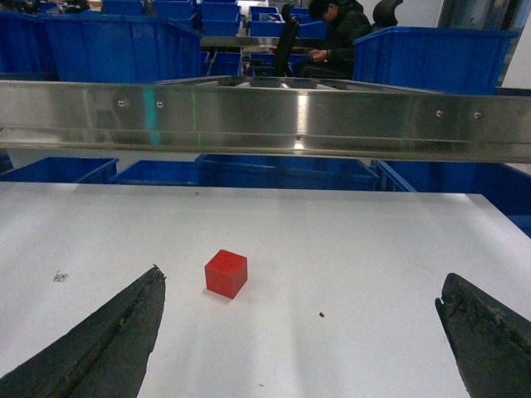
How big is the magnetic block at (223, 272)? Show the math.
True size ≈ 4.9 cm
Edge pixels: (206, 265), (246, 281)
Size in pixels = √((246 − 206)² + (281 − 265)²) = 43 px
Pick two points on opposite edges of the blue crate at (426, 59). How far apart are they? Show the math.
True size ≈ 45.3 cm
Edge pixels: (356, 57), (503, 63)
Size in pixels = √((503 − 356)² + (63 − 57)²) = 147 px
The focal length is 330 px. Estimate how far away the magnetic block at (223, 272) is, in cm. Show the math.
Depth = focal length × true size / size in pixels = 330 × 4.9 / 43 = 37.6 cm
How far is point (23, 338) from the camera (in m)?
0.319
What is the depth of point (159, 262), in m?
0.416
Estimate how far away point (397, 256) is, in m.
0.443
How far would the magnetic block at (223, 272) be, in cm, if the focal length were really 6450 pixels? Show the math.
Depth = focal length × true size / size in pixels = 6450 × 4.9 / 43 = 735.0 cm
